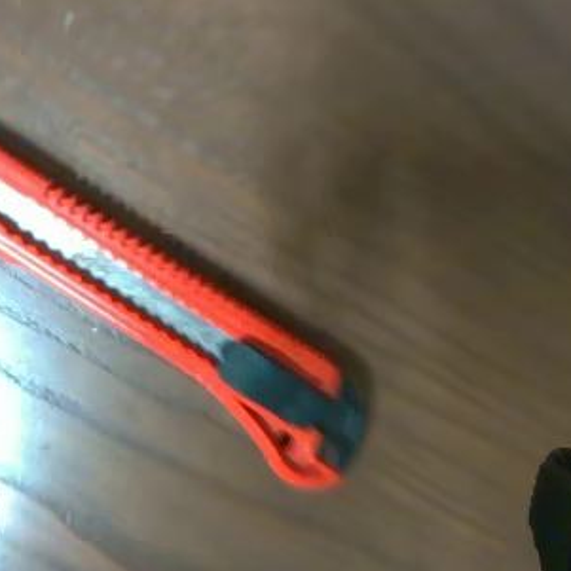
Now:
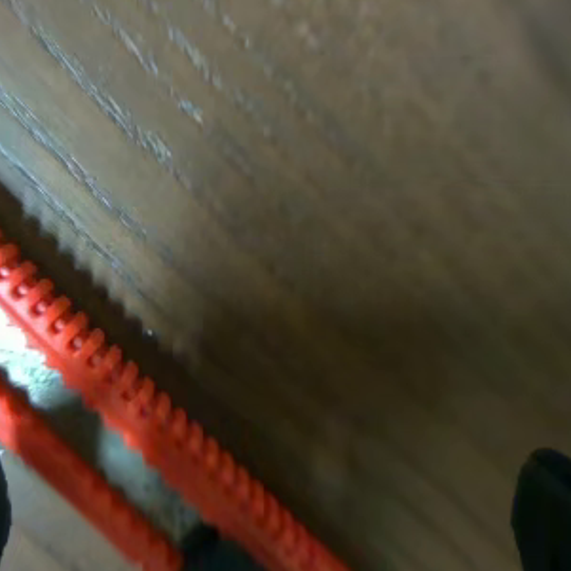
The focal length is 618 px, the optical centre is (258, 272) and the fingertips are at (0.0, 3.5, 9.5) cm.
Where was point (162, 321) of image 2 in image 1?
[172, 222]
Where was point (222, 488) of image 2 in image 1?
[231, 312]
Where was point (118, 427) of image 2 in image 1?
[162, 289]
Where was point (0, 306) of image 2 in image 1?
[79, 230]
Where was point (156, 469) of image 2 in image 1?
[189, 310]
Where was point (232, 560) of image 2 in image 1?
[248, 353]
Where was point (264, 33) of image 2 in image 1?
[194, 38]
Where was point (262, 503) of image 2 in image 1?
[257, 318]
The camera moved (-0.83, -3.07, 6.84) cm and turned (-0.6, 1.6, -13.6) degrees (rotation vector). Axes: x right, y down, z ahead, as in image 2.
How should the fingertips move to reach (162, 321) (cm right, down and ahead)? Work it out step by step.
Match in image 1: (172, 222)
Lens distortion: small
With the camera's turn undone = (172, 222) rotated by (0.6, -1.6, 13.6) degrees = (169, 194)
Disparity in y = 194 − 321 = -127 px
Pixels from centre = 194 − 272 = -78 px
Depth = (focal length × move down − pixels from centre × move ahead) ÷ disparity = (618 × (-3.07) − (-78) × 6.84) ÷ (-127) = (-1897.26 − (-533.52)) ÷ (-127) = -1363.74 ÷ (-127) = 10.7 cm
Right of the camera = (x − centre x) × depth ÷ focal length = (162 − 258) × 10.7 ÷ 618 = -1.7 cm
Down from the camera = (y − centre y) × depth ÷ focal length = (321 − 272) × 10.7 ÷ 618 = 0.8 cm
From the fingertips = (right, down, depth) − fingertips = (-1.7, 0.8, 10.7) − (0.0, 3.5, 9.5) = (-1.7, -2.7, 1.2) cm
Would closing now pinch that exact spot? no
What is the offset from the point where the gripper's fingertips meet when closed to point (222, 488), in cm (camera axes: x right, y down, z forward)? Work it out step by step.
Match in image 1: (231, 312)
Lens distortion: small
With the camera's turn undone = (231, 312) rotated by (0.6, -1.6, 13.6) degrees = (206, 296)
Disparity in y = 296 − 488 = -192 px
Pixels from centre = 296 − 272 = 24 px
Depth = (focal length × move down − pixels from centre × move ahead) ÷ disparity = (618 × (-3.07) − 24 × 6.84) ÷ (-192) = (-1897.26 − 164.16) ÷ (-192) = -2061.42 ÷ (-192) = 10.7 cm
Right of the camera = (x − centre x) × depth ÷ focal length = (222 − 258) × 10.7 ÷ 618 = -0.6 cm
Down from the camera = (y − centre y) × depth ÷ focal length = (488 − 272) × 10.7 ÷ 618 = 3.7 cm
From the fingertips = (right, down, depth) − fingertips = (-0.6, 3.7, 10.7) − (0.0, 3.5, 9.5) = (-0.6, 0.2, 1.2) cm
Would closing now pinch that exact spot? maybe
